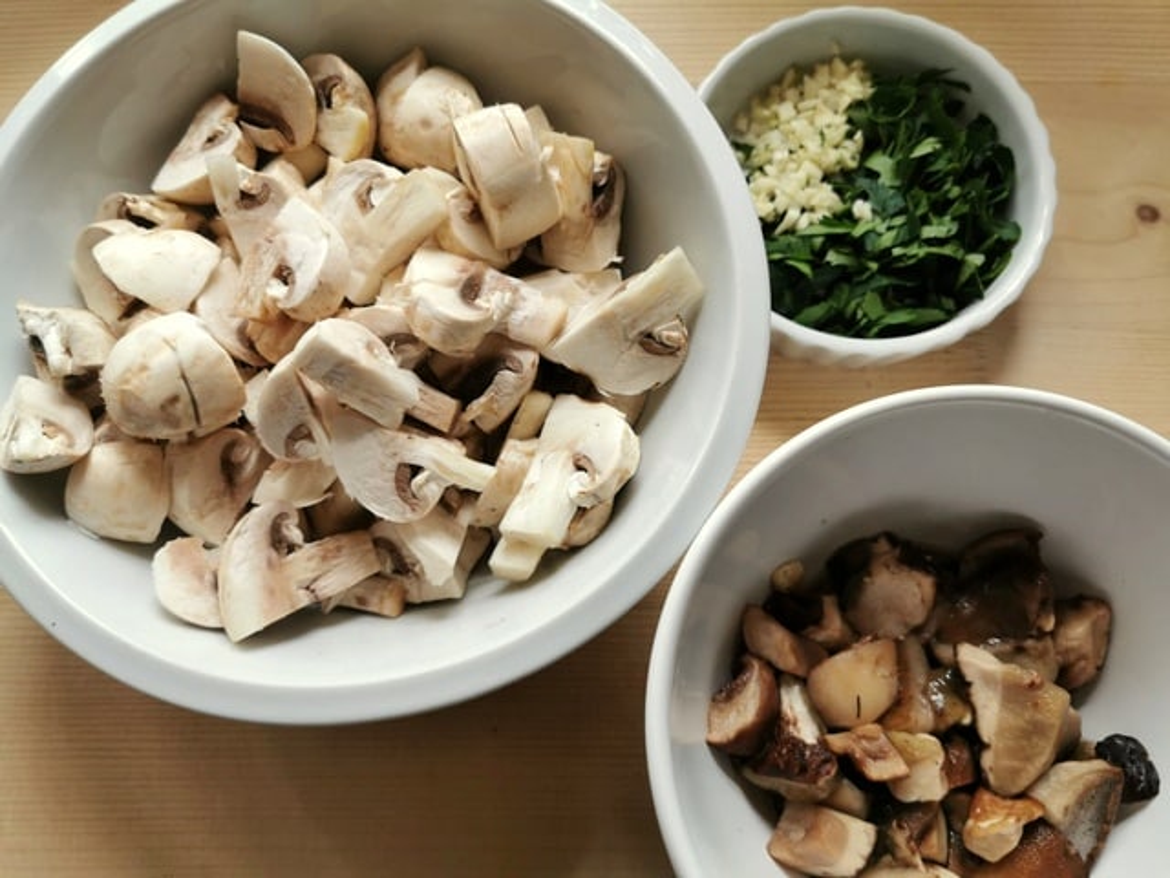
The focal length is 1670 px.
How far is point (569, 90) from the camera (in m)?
0.410
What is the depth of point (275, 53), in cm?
39.9
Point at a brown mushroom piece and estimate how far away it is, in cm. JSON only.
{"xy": [1013, 719], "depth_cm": 37.9}
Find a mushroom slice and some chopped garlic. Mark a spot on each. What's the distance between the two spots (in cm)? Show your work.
Mushroom slice: at (563, 481), depth ≈ 37.2 cm
Chopped garlic: at (801, 141), depth ≈ 46.5 cm
Gap across the image ≈ 11.3 cm
Depth gap = 46.5 − 37.2 = 9.3 cm
Total distance = √(gap across the image² + depth gap²) = √(11.3² + 9.3²) = 14.6 cm
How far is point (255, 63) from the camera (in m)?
0.402
